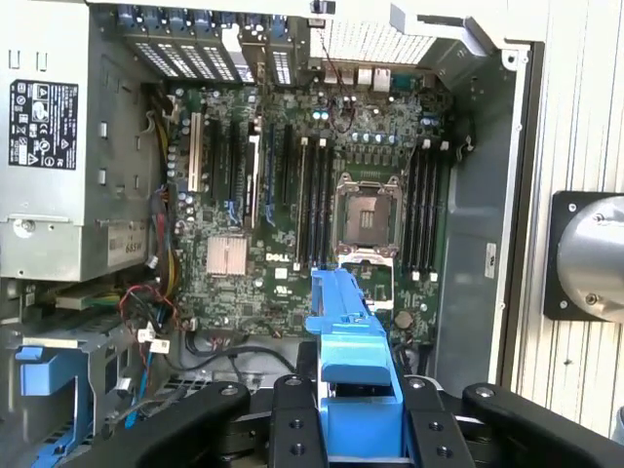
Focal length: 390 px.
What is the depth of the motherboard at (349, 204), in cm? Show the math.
Physical span ≈ 30.7 cm
Edges: (175, 195), (444, 209)
Span in the image = √((444 - 175)² + (209 - 195)²) = 269 px
Depth = focal length × physical span / span in the image = 390 × 30.7 / 269 = 44.5 cm
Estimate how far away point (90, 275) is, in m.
0.32
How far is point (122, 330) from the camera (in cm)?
37.5
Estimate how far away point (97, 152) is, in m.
0.31
